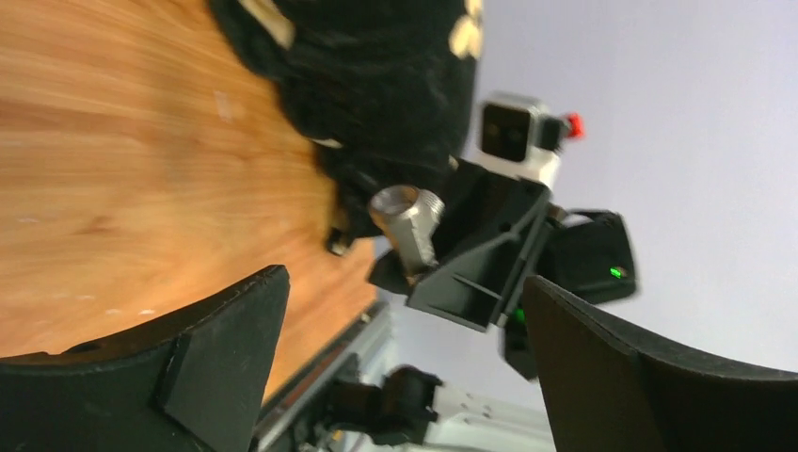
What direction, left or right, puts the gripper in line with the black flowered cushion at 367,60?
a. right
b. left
b. left

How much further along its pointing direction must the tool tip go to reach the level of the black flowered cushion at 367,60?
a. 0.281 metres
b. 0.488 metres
a. 0.281 metres

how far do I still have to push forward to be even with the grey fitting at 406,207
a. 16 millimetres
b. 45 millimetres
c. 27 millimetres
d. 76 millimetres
b. 45 millimetres

